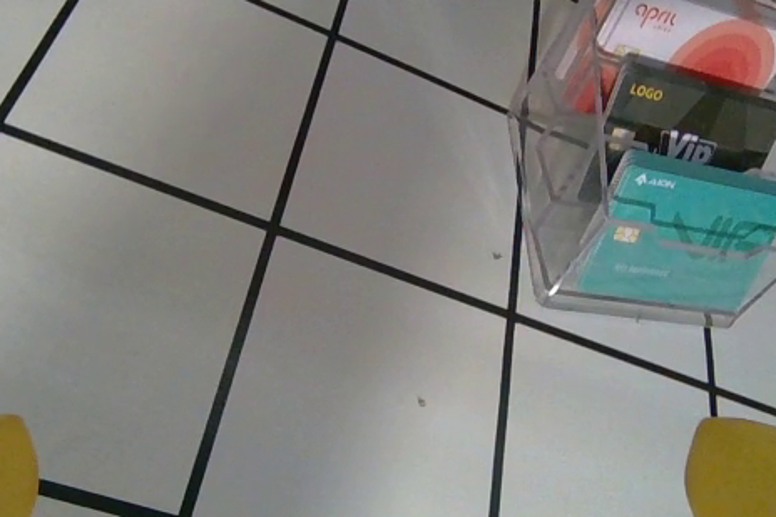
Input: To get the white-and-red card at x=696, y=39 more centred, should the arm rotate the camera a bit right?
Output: yes
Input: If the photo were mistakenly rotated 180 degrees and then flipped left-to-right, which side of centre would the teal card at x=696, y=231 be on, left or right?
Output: right
